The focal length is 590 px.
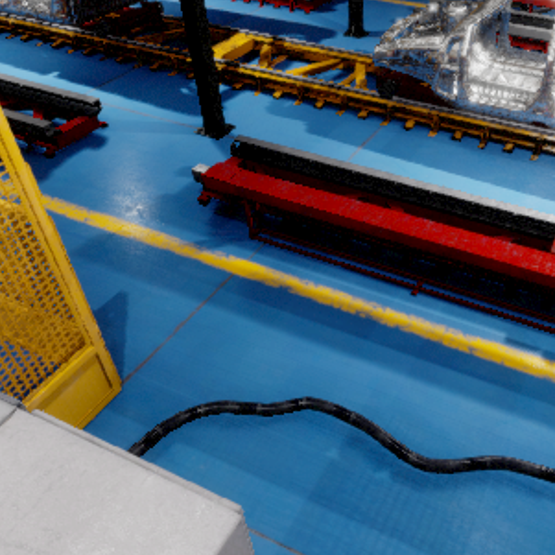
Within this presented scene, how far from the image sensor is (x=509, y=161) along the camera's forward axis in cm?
652

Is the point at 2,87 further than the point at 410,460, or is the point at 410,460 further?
the point at 2,87

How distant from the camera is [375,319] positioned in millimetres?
4839

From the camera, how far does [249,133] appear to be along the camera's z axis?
294 inches

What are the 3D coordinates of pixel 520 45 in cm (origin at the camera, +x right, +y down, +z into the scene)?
(398, -381, 902)

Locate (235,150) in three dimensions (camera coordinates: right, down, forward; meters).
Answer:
(-0.40, -1.38, 6.58)

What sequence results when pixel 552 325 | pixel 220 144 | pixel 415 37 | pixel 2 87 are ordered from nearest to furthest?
pixel 552 325
pixel 415 37
pixel 220 144
pixel 2 87

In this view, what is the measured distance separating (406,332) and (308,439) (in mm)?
1224

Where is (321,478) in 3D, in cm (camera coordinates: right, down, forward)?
(31, 129, 384)

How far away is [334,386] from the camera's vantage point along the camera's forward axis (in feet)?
14.4

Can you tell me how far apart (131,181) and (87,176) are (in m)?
0.52

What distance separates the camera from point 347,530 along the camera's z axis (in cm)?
356

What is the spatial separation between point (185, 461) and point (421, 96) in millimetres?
5308

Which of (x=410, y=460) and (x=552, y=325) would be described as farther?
(x=552, y=325)

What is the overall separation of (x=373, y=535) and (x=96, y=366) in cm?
218

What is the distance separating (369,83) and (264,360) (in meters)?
5.27

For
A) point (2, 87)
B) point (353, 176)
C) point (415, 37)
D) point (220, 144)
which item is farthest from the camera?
point (2, 87)

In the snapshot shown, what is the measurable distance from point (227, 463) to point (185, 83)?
6.23 m

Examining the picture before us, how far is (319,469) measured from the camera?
12.8ft

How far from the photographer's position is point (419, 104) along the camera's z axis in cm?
722

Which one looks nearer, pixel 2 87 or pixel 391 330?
pixel 391 330

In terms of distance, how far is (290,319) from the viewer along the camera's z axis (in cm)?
496

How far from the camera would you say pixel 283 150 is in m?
6.33
